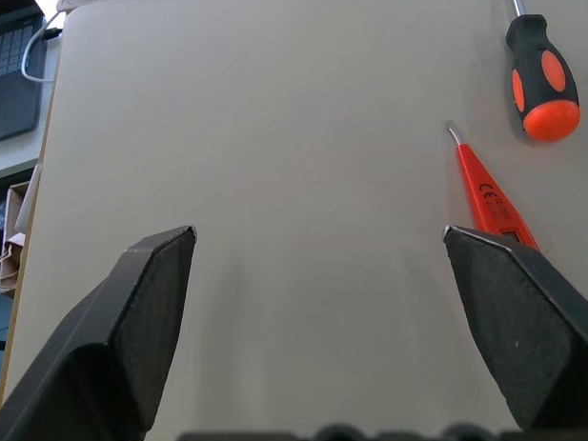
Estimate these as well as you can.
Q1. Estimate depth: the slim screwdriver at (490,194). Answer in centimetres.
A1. 15.0 centimetres

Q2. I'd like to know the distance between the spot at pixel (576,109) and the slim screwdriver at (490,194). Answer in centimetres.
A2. 4.9 centimetres

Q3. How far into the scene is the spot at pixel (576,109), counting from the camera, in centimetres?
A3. 15.0 centimetres

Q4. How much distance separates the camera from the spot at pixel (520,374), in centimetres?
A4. 7.0 centimetres

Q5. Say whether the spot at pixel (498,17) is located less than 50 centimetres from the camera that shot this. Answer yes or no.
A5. Yes

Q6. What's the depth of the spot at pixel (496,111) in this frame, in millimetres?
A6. 167 millimetres

